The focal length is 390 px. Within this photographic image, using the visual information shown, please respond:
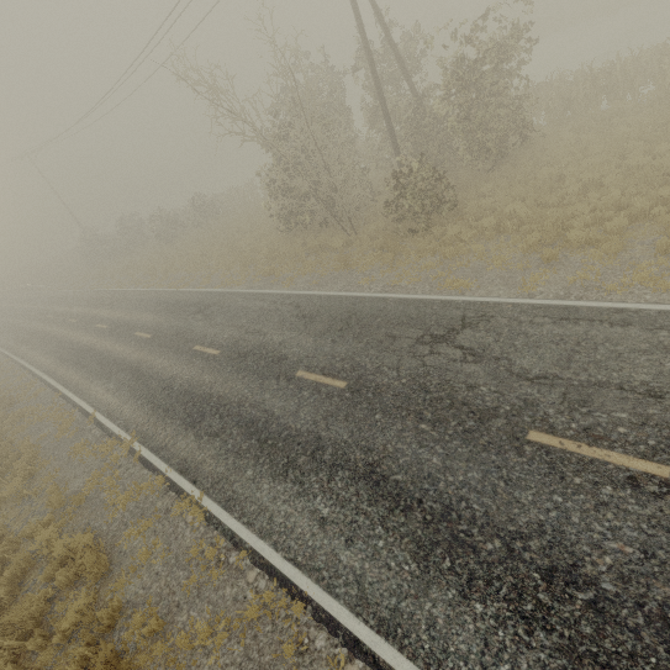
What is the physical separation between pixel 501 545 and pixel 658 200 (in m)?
10.2

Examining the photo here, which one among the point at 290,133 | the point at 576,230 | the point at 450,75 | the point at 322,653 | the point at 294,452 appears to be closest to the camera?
the point at 322,653

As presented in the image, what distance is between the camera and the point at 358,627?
5.60 meters

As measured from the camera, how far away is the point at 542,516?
18.2 ft

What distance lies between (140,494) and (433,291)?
925cm

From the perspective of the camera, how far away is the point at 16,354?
1005 inches

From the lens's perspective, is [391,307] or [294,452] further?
[391,307]

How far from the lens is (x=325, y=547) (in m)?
6.64

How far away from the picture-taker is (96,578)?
27.6ft

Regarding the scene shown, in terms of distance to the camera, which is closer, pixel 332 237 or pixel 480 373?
pixel 480 373

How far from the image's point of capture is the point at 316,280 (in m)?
15.4

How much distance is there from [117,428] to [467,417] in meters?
10.7

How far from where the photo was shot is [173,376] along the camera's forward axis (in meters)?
13.5

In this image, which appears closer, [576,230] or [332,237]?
[576,230]

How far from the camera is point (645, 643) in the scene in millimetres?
4279

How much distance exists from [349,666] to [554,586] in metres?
2.82

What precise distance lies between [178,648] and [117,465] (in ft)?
19.8

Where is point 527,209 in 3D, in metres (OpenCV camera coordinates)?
(5.85, -3.85, 11.78)

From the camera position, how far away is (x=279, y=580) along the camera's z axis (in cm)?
666

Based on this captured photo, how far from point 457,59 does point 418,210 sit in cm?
517

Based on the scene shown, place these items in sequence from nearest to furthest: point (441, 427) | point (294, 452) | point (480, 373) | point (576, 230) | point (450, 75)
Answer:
point (441, 427)
point (480, 373)
point (294, 452)
point (576, 230)
point (450, 75)

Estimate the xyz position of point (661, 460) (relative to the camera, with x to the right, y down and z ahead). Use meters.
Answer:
(4.40, 1.67, 5.41)

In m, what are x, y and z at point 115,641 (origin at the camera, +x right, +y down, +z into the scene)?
(-3.82, 5.29, 7.20)
